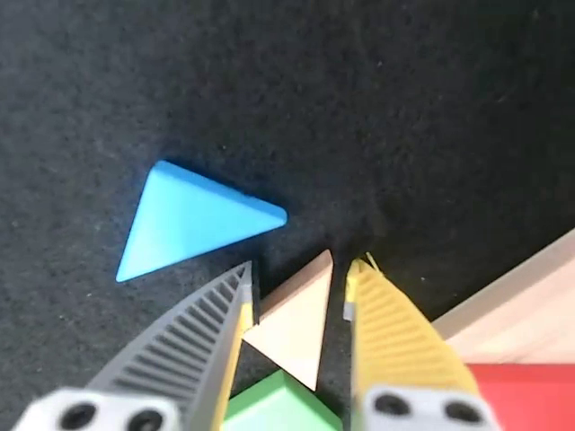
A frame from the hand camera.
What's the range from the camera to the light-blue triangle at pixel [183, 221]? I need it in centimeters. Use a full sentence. The light-blue triangle at pixel [183, 221] has a depth from the camera of 10.7cm.
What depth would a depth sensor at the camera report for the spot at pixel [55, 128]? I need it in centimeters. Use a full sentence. The distance from the camera to the spot at pixel [55, 128] is 9.9cm.
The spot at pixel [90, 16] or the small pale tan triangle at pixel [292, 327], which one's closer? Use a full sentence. In the depth comparison of the small pale tan triangle at pixel [292, 327] and the spot at pixel [90, 16], the closer one is the spot at pixel [90, 16].
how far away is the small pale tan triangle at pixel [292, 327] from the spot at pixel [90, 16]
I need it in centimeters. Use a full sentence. Measured point to point, the spot at pixel [90, 16] and the small pale tan triangle at pixel [292, 327] are 9.6cm apart.
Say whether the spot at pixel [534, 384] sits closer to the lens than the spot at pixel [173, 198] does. no
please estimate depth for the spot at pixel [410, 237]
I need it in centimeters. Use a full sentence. In this image, the depth of the spot at pixel [410, 237] is roughly 11.9cm.
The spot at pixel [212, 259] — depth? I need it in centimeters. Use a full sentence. The z-distance from the camera to the spot at pixel [212, 259] is 12.1cm.
